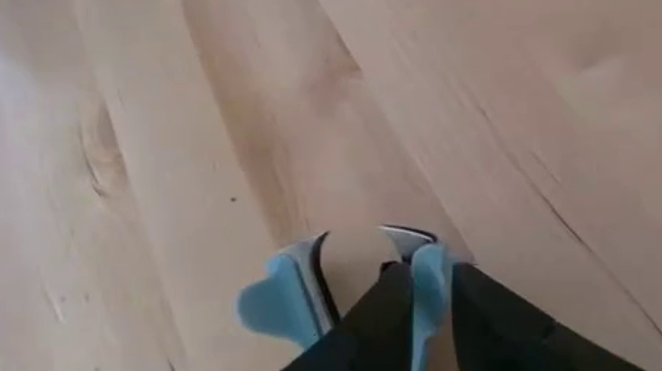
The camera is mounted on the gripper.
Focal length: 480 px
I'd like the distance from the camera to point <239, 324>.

About 14.8 cm.

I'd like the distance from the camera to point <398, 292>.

About 8.7 cm.

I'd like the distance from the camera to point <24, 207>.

About 19.8 cm.

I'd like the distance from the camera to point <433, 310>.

About 11.0 cm.

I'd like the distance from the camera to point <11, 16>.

About 23.9 cm.

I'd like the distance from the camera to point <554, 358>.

About 5.9 cm.

